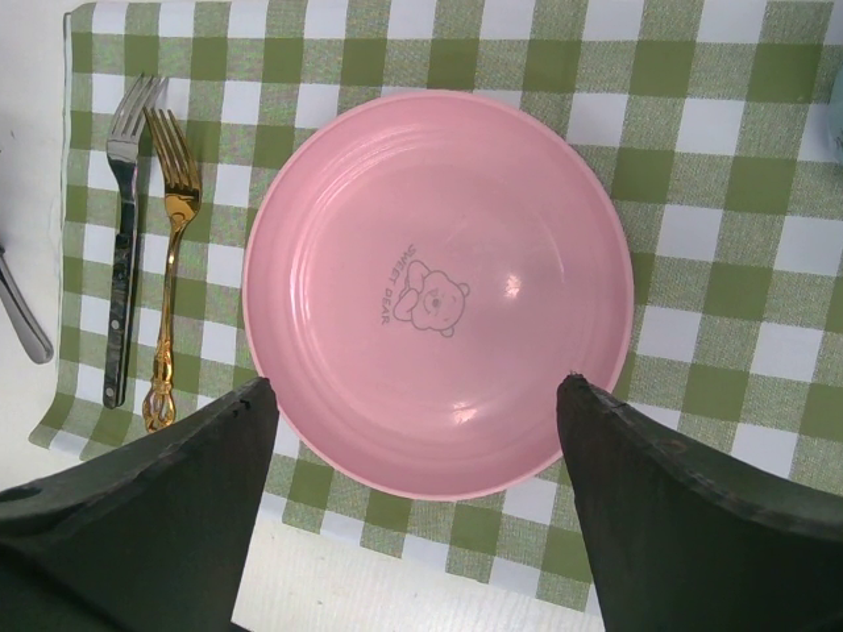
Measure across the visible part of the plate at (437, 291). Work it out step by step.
Actual span ~ 20.0 cm
Edges: (315, 452), (554, 135)
Apparent span = sqrt((554 - 315)**2 + (452 - 135)**2) = 397 px
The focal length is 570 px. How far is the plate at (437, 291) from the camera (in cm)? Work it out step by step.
Depth = focal length * actual span / apparent span = 570 * 20.0 / 397 = 28.7 cm
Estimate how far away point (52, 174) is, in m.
0.385
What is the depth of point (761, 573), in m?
0.062
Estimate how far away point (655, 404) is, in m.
0.275
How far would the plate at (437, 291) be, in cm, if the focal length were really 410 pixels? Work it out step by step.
Depth = focal length * actual span / apparent span = 410 * 20.0 / 397 = 20.7 cm
